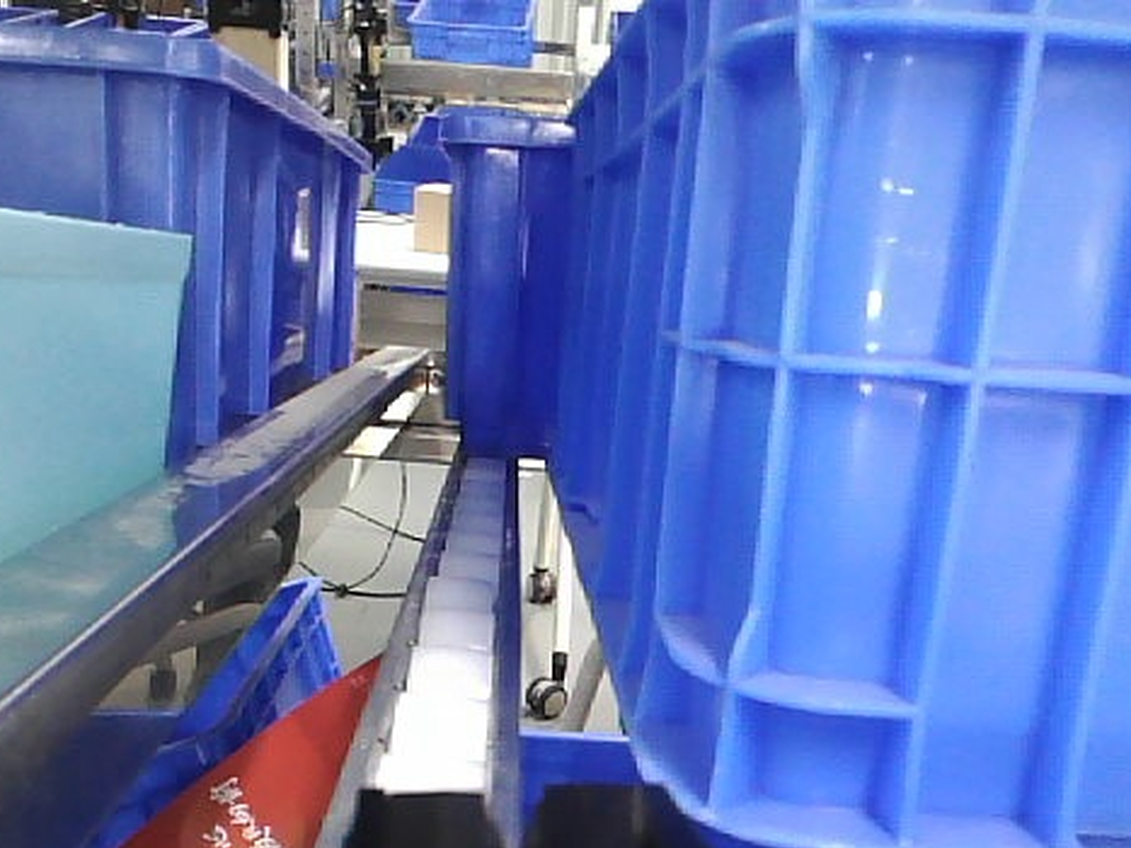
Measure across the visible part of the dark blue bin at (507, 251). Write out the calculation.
Actual size ~ 17.1 cm
Opposite edges: (507, 115), (507, 456)
Size in pixels = 456 - 115 = 341 px
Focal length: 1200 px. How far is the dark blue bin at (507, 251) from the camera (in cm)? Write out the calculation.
Distance = focal length * actual size / size in pixels = 1200 * 17.1 / 341 = 60.2 cm
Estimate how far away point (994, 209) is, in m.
0.184
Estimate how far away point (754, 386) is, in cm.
21.1
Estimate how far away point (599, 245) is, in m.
0.476
